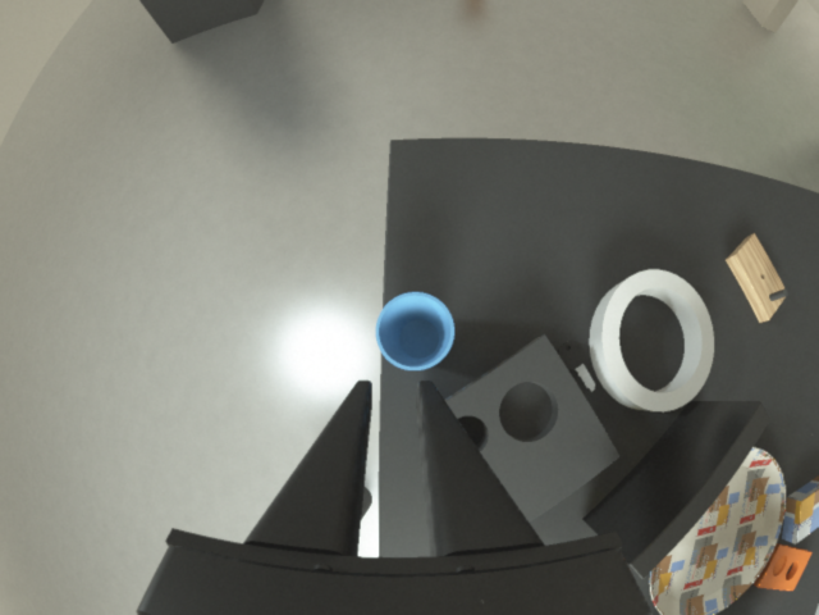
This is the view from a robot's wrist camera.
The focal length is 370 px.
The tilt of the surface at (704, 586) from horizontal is 0°.
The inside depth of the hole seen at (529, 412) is 1.4cm.
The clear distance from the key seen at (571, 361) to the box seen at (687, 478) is 7.1cm.
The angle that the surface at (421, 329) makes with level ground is 0°.
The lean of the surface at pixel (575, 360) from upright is 89°.
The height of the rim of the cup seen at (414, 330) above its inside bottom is 3.9cm.
